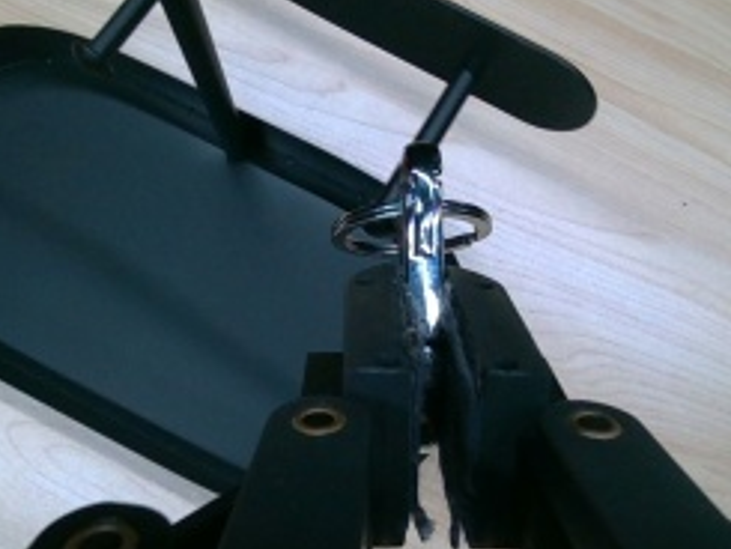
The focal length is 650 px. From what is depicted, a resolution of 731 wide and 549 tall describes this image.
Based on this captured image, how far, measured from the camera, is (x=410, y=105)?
1.116 feet

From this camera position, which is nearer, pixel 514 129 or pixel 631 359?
pixel 631 359

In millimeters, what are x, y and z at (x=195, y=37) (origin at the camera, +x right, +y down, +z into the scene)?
(-58, -81, 223)

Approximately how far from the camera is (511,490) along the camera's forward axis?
3.14 inches

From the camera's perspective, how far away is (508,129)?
1.109 feet

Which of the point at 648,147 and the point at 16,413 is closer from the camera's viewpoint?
the point at 16,413

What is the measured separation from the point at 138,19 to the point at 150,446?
0.212m

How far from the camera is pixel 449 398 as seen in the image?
0.291 ft

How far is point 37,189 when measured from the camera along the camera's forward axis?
1.051 ft

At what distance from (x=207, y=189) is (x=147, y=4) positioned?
0.614 ft

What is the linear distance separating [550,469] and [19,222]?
315mm

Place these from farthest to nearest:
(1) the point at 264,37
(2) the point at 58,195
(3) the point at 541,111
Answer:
(1) the point at 264,37
(2) the point at 58,195
(3) the point at 541,111

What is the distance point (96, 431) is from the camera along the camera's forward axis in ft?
0.974

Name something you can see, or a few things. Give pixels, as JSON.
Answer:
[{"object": "silver key ring", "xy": [413, 222]}]

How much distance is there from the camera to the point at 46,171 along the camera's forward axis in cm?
32.2

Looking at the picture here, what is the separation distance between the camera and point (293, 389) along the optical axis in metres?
0.303

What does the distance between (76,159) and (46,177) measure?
0.017m

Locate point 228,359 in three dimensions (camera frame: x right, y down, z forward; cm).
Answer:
(-6.5, 4.0, 30.5)
